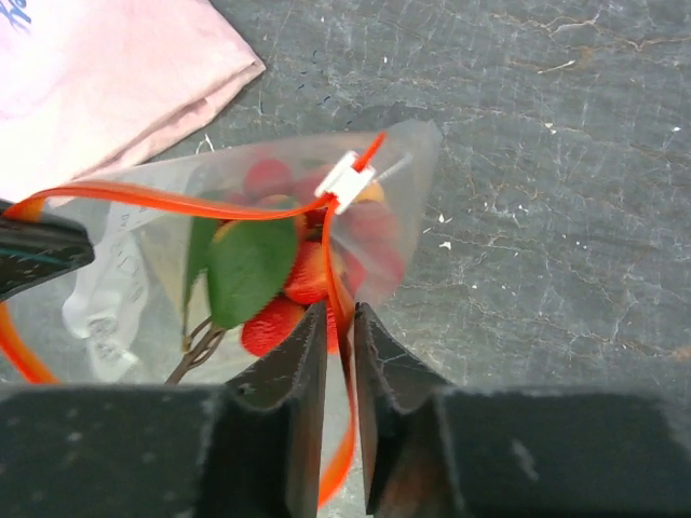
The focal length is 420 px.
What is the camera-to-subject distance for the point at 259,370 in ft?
0.28

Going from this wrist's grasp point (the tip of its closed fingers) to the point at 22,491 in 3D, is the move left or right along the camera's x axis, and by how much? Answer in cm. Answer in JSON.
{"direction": "left", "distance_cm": 2.1}

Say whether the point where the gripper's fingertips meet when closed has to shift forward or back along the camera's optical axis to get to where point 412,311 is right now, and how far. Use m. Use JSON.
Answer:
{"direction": "forward", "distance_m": 0.243}

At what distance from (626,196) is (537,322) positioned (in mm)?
138

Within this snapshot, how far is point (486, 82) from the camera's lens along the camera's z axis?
385 millimetres

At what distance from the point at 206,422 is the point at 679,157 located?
1.542 feet

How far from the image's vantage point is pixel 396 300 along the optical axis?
1.291 ft

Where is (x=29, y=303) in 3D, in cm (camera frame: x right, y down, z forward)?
(-32.0, 4.4, 42.3)

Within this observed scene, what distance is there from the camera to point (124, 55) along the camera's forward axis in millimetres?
384

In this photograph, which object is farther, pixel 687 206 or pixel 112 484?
pixel 687 206

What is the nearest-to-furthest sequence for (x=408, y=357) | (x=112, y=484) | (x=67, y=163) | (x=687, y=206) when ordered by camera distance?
(x=112, y=484), (x=408, y=357), (x=687, y=206), (x=67, y=163)

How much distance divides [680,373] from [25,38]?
0.68m

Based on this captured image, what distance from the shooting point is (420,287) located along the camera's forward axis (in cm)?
39.2

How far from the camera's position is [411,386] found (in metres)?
0.08

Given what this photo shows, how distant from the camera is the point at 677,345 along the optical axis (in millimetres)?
372

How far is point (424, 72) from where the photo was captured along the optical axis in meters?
0.39

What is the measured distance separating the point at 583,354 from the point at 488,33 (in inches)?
12.05

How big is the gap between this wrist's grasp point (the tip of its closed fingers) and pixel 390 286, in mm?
245

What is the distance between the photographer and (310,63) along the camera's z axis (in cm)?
40.0

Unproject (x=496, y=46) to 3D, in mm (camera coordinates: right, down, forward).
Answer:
(139, -197, 385)

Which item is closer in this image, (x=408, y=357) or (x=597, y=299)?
(x=408, y=357)

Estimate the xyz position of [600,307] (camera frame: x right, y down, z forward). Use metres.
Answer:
(0.231, 0.042, 0.378)

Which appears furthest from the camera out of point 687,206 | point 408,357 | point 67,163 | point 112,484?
point 67,163

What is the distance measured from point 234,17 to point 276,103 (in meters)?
0.10

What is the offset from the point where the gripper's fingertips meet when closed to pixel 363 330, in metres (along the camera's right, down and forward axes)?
(0.007, 0.002, -0.034)

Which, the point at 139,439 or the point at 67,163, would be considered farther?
the point at 67,163

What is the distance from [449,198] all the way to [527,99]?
0.11 meters
